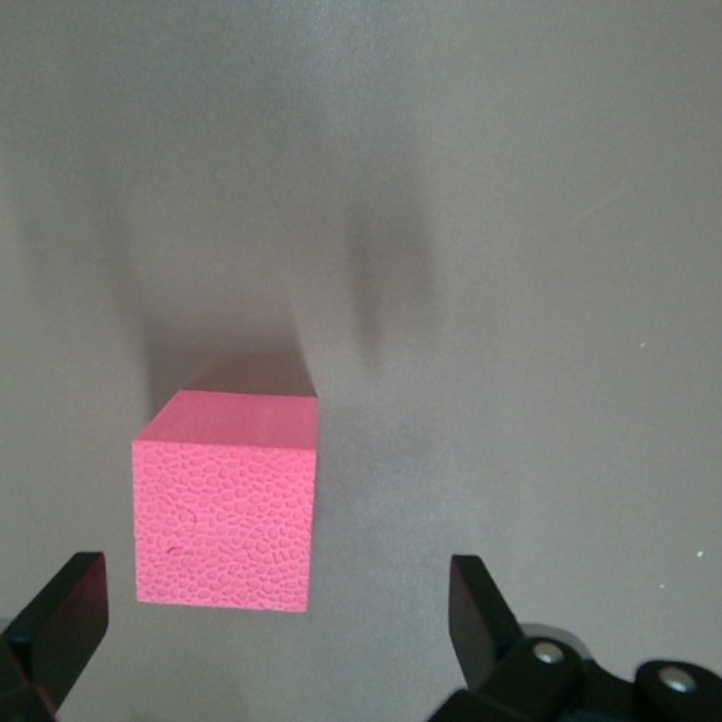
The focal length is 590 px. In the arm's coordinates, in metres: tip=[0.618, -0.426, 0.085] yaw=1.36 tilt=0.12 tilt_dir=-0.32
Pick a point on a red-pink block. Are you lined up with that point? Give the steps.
Red-pink block: pixel (224, 462)
Going straight down, the gripper lands at: (284, 534)
Gap right in the image: about -0.018 m
Gap up in the image: about 0.026 m
Image right, in the arm's axes = (cos(yaw), sin(yaw)) = (cos(1.36), sin(1.36)) = (0.209, 0.978)
Image up, in the arm's axes = (-sin(yaw), cos(yaw)) = (-0.978, 0.209)
Move = gap right * image right + gap up * image up = -0.018 * (0.209, 0.978) + 0.026 * (-0.978, 0.209) = (-0.029, -0.012) m
Goal = tip + move = (0.618, -0.426) + (-0.029, -0.012) = (0.589, -0.438) m
Length of the move = sqrt((-0.029)^2 + (-0.012)^2) = 0.031 m
Lined up (within 0.02 m)? 0.031 >= 0.02, so no
